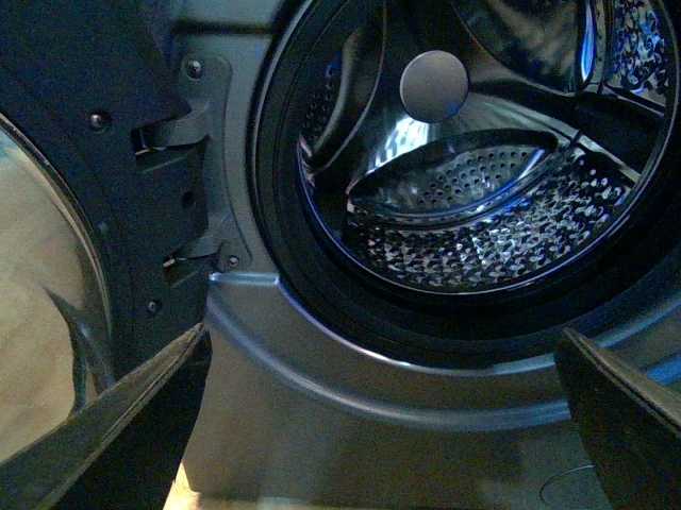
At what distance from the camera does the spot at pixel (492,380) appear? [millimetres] About 413 millimetres.
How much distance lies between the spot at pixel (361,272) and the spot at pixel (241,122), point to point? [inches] roughly 7.9 inches
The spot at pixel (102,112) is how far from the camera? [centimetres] Approximately 21.0 centimetres.
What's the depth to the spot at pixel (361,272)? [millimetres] 433 millimetres.
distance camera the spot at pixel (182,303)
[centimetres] Maybe 30.9 centimetres.
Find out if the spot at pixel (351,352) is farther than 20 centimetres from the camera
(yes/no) yes
